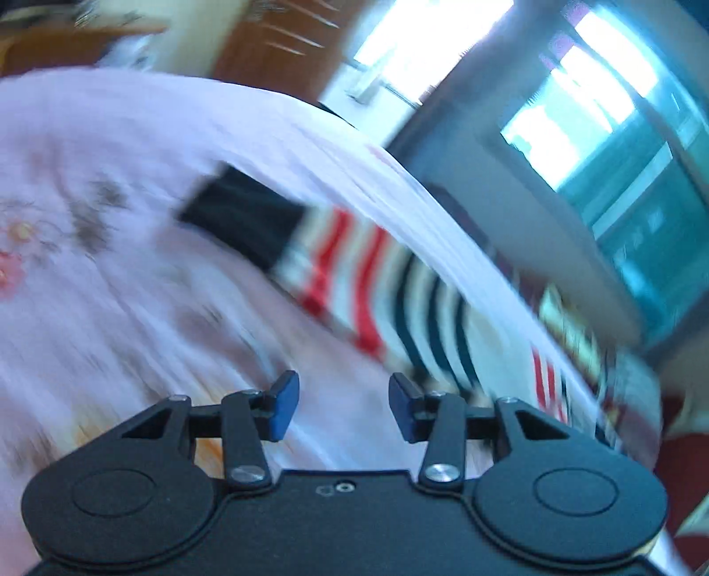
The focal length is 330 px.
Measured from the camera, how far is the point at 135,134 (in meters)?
0.179

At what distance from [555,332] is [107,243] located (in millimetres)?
1352

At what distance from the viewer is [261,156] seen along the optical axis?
0.845ft

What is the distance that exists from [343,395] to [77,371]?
13.0cm

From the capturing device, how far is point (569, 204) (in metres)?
1.419

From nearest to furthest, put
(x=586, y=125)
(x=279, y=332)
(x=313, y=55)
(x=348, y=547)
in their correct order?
(x=348, y=547) → (x=279, y=332) → (x=586, y=125) → (x=313, y=55)

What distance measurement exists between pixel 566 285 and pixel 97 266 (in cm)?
193.1

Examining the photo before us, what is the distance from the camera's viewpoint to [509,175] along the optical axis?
4.935ft

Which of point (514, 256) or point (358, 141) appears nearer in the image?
point (358, 141)

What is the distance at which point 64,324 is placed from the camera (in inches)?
3.80

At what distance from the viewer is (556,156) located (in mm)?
1481

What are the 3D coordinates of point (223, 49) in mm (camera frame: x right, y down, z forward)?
(-635, -1306, 1251)

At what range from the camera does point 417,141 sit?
60.52 inches

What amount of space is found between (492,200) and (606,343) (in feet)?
3.547

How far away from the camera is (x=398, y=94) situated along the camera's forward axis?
2.814m

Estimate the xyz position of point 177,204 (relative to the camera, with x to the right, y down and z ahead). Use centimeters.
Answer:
(-9.9, -5.6, 17.0)

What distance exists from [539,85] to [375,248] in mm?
1785

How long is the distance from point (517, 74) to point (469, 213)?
853 millimetres

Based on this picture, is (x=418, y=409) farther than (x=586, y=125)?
No

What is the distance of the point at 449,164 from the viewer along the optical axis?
1627 millimetres

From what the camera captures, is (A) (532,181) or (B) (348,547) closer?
(B) (348,547)

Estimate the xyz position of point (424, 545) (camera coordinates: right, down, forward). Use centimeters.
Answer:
(1.3, 4.2, 4.4)

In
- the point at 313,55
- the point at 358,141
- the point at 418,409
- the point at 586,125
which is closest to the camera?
the point at 418,409
